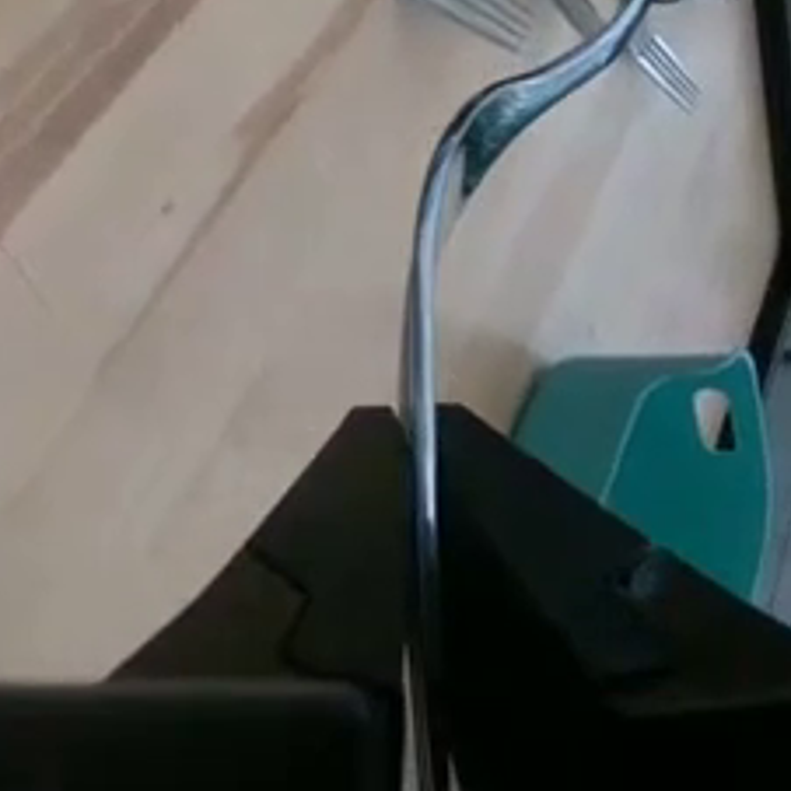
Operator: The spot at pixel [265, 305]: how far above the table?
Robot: About 0.0 inches.
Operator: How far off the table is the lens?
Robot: About 6.8 inches.
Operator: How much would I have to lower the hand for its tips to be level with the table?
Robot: About 4.9 inches.
